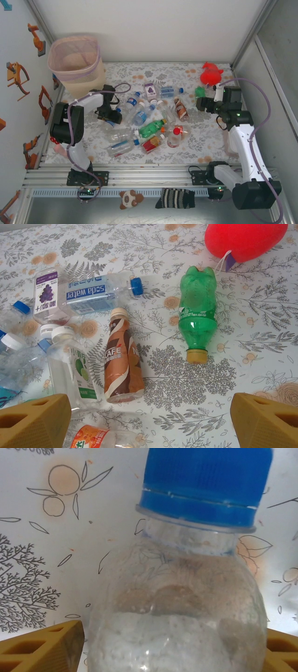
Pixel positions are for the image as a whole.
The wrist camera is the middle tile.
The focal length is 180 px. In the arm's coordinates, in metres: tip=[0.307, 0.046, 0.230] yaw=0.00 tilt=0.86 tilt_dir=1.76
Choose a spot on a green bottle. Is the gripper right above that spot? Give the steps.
Green bottle: at (197, 313)
Spot straight below the gripper: (179, 407)
Error right in the image ≈ 0.038 m
Error up in the image ≈ 0.128 m
Image right, in the arm's axes = (cos(yaw), sin(yaw)) = (cos(0.00), sin(0.00)) = (1.000, 0.000)
Image up, in the arm's axes = (-sin(yaw), cos(yaw)) = (0.000, 1.000)
Move = error right × image right + error up × image up = 0.038 × (1.000, 0.000) + 0.128 × (0.000, 1.000) = (0.038, 0.128) m
New position = tip + move = (0.307, 0.046) + (0.038, 0.128) = (0.345, 0.174) m
Distance to move = √(0.038² + 0.128²) = 0.134 m
Lined up (within 0.02 m)? 0.134 ≥ 0.02, so no
